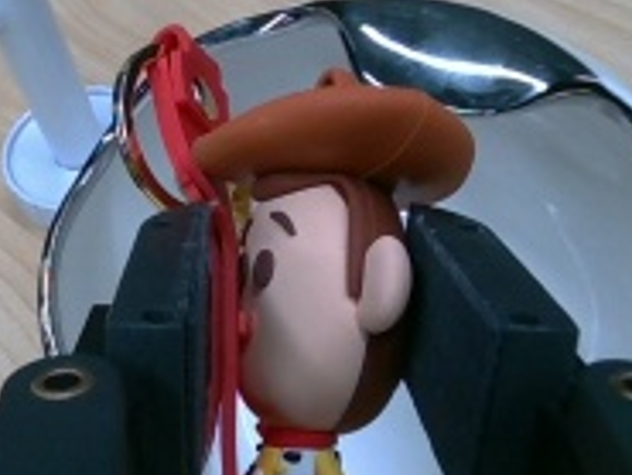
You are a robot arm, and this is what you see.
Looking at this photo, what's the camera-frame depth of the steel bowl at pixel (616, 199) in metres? I'd say 0.150 meters.
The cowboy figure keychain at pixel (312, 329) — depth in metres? About 0.092 meters.
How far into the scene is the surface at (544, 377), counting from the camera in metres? I'd say 0.077 meters.
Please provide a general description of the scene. A dark gripper is closed around the head of a small toy figure that wears a brown hat and has a red strap beside it. Behind the figure is a shiny metallic bowl resting on a light wood-coloured surface. A pale upright object with a round base stands at the upper left.
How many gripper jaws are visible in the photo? Two jaws
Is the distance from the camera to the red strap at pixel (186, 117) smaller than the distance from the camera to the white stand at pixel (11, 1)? Yes.
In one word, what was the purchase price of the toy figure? Unknown
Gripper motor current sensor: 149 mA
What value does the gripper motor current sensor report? The gripper motor current sensor reports 149 mA.
